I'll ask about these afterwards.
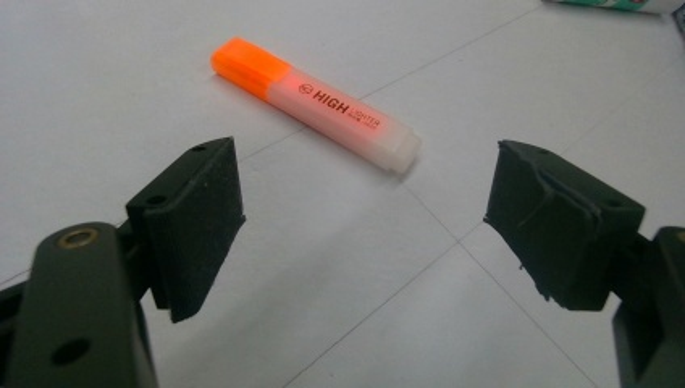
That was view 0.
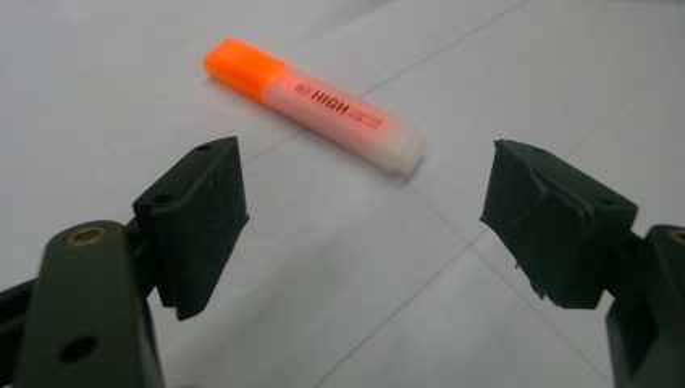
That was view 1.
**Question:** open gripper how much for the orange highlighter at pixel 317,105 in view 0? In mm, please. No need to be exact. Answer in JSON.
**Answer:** {"estimate_mm": 22}

